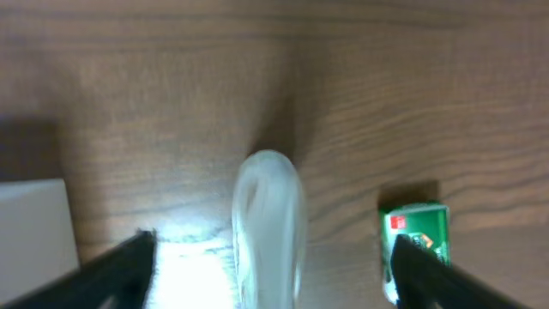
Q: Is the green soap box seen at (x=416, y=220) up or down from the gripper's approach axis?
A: Down
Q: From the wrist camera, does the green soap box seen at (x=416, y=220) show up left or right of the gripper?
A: Right
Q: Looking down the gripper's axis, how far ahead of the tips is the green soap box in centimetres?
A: Roughly 12.2 cm
